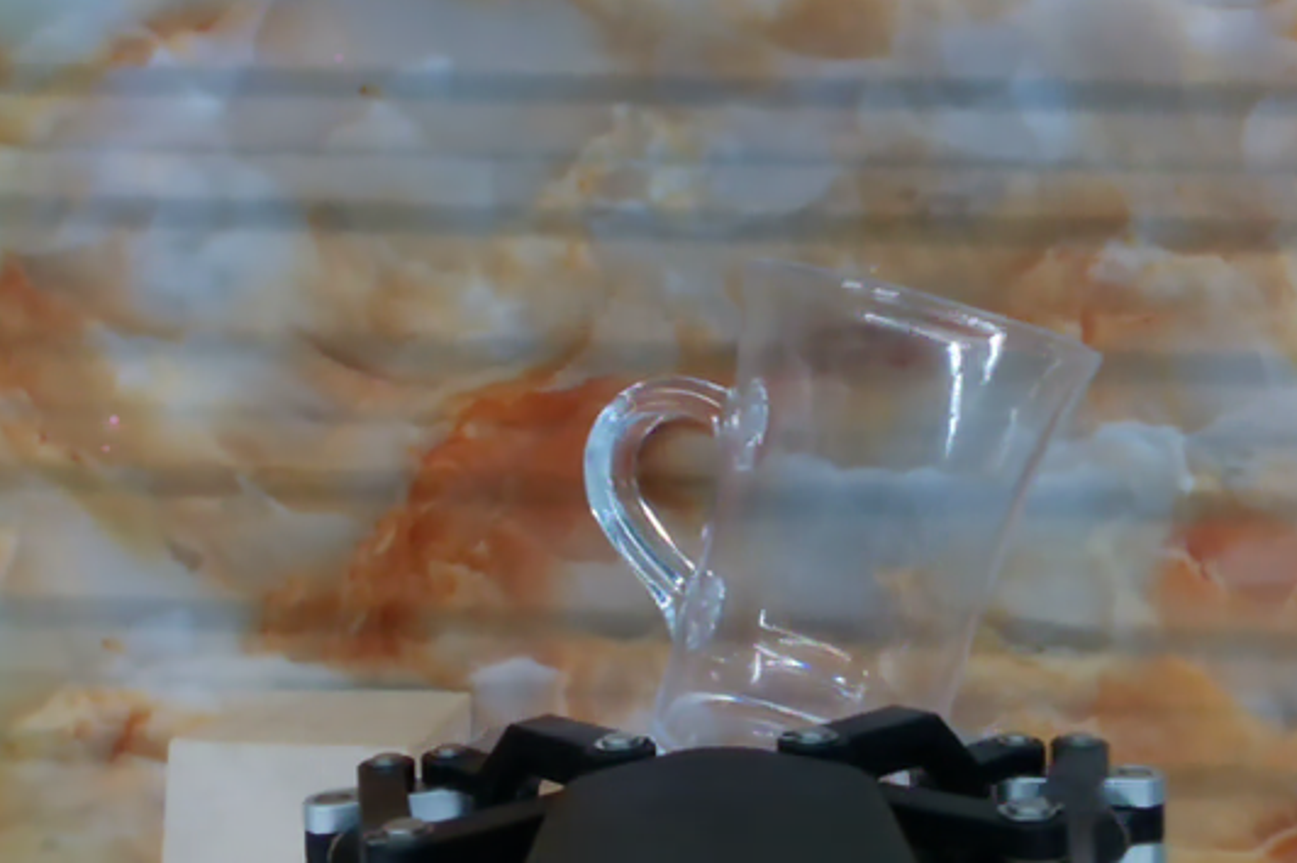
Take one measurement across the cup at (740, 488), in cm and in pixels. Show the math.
True size ≈ 12.7 cm
Edge pixels: (596, 426), (988, 595)
Size in the image = √((988 − 596)² + (595 − 426)²) = 427 px
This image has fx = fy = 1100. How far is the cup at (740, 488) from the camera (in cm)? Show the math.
Depth = focal length × true size / size in the image = 1100 × 12.7 / 427 = 32.7 cm
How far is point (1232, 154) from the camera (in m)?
0.328
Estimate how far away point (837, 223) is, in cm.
33.0
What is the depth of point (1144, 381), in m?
0.327
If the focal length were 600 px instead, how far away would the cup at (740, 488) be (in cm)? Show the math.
Depth = focal length × true size / size in the image = 600 × 12.7 / 427 = 17.8 cm
